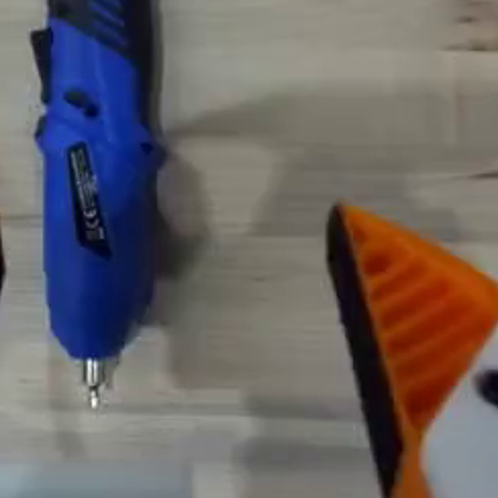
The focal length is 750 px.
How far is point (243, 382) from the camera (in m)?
0.365
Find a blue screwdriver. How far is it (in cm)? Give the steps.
Position in the image: (92, 43)
Endpoints: (44, 159), (162, 153)
Apparent size = √((162 − 44)² + (159 − 153)²) = 118 px
Real size ≈ 5.3 cm
Distance = focal length × real size ÷ apparent size = 750 × 5.3 ÷ 118 = 33.7 cm
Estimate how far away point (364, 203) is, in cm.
36.1
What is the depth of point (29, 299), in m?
0.369
